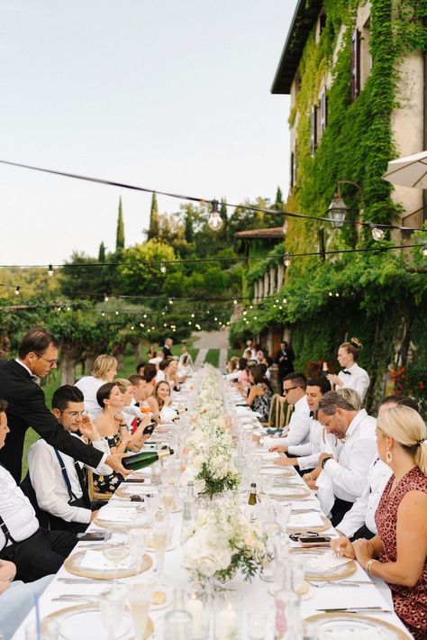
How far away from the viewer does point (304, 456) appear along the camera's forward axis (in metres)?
5.98

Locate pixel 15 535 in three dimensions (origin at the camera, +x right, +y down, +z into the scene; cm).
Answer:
(-101, 110, 306)

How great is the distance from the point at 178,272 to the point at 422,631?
4236cm

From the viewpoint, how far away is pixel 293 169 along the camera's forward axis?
70.0 feet

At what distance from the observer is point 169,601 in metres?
2.14

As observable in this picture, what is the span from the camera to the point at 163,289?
142 ft

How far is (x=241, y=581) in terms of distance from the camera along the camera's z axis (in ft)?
7.55

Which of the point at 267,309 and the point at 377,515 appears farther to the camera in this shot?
the point at 267,309

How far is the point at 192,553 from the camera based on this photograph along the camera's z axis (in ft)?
6.37

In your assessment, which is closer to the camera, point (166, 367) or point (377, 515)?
point (377, 515)

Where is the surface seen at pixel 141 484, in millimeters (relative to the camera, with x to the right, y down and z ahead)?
(-475, 1091, 3992)

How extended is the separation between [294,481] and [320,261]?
39.8 feet

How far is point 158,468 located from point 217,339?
4682cm

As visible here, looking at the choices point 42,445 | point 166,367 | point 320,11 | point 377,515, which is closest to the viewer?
point 377,515

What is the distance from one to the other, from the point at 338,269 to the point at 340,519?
8.40 m

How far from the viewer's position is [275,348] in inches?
1003

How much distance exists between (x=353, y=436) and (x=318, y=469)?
0.90 m

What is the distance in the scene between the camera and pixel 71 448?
3.73 meters

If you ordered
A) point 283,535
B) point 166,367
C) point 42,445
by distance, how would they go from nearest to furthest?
point 283,535
point 42,445
point 166,367

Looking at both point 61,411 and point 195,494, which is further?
point 61,411

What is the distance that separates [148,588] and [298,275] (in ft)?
56.8

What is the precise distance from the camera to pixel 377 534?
9.75 feet

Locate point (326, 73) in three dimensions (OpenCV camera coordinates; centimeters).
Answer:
(296, -646, 1577)
